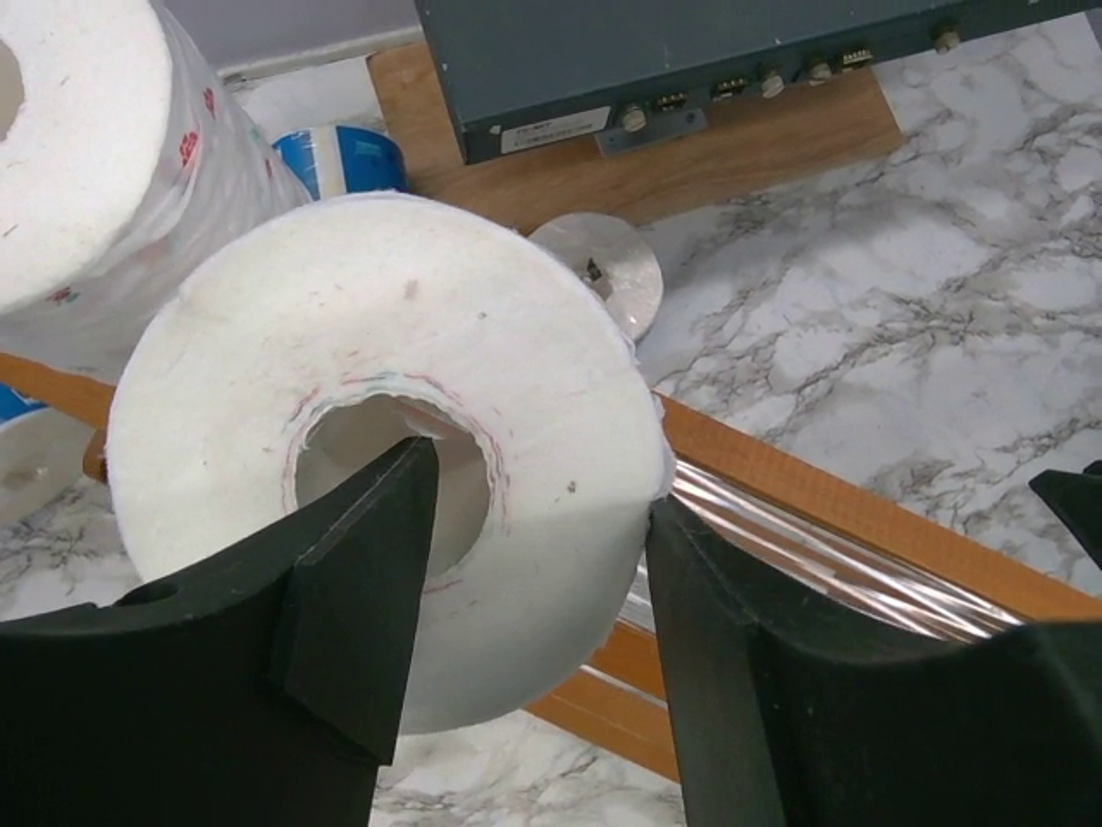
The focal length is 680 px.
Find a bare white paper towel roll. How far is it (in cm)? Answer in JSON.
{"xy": [362, 323], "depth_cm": 13.0}
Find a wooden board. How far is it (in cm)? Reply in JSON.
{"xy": [760, 145], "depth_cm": 59.8}
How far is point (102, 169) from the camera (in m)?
0.15
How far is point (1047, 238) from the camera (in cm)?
61.0
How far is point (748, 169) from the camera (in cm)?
59.6
